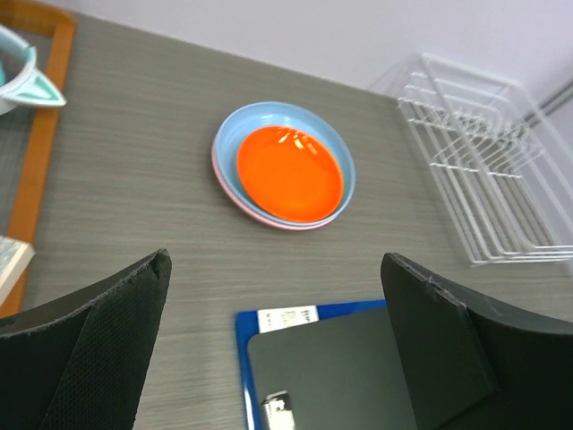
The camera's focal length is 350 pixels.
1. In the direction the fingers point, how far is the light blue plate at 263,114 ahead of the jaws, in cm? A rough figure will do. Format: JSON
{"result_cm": 36}
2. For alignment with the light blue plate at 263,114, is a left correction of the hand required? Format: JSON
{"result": true}
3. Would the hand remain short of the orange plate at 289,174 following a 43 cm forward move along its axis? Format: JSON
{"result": false}
